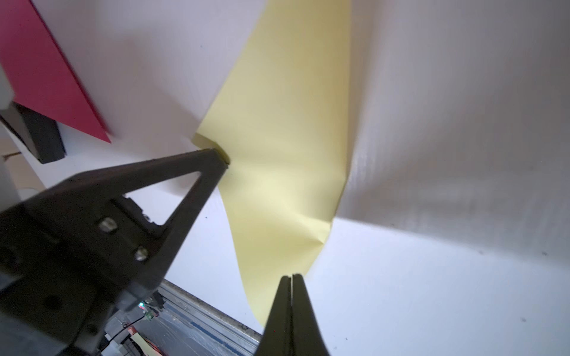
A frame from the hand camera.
How far left/right must the TCP travel to sit in line with the yellow paper at [276, 120]? (in m) -> Close to 0.007 metres to the left.
How big a vertical shift, in the end effector's frame, aims the gripper at the yellow paper at [276, 120]? (in m) -> Offset is 0.066 metres up.
how far forward along the tool axis is the yellow paper at [276, 120] relative to the finger tips
(in m) -> 0.038 metres.
